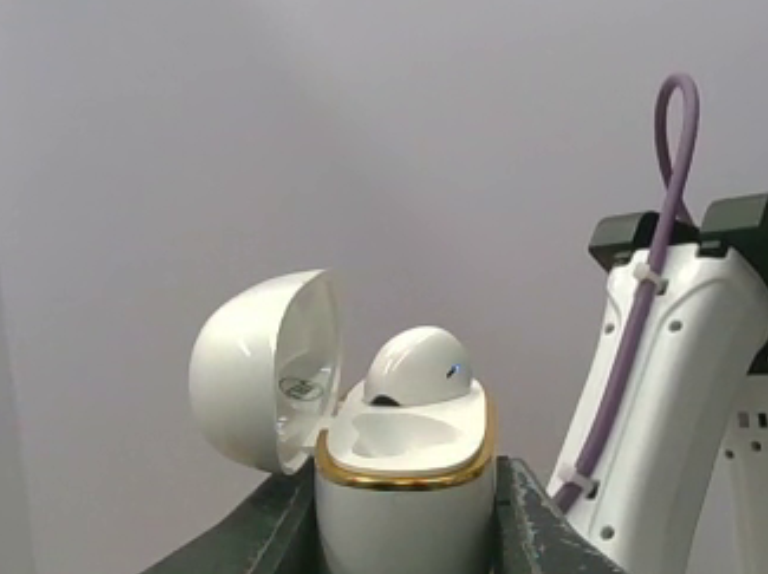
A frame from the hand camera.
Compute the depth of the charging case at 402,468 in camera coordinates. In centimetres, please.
11.1

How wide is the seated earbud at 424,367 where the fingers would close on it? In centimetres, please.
1.4

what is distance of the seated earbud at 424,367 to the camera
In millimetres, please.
130

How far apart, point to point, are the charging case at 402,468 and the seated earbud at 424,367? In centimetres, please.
2.2

